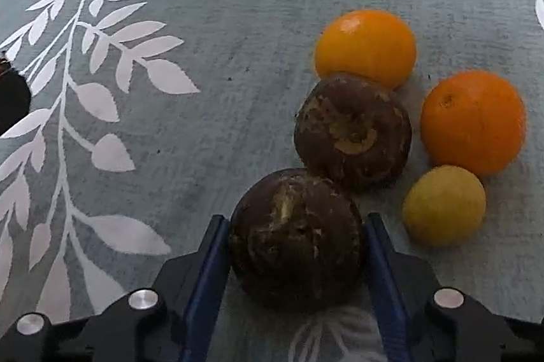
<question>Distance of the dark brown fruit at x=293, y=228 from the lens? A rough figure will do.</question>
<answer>10 centimetres</answer>
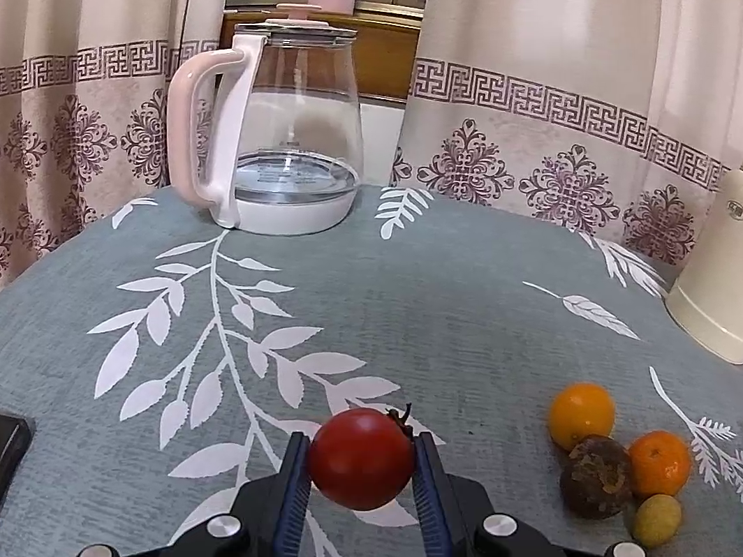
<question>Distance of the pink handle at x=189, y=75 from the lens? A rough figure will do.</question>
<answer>25 centimetres</answer>
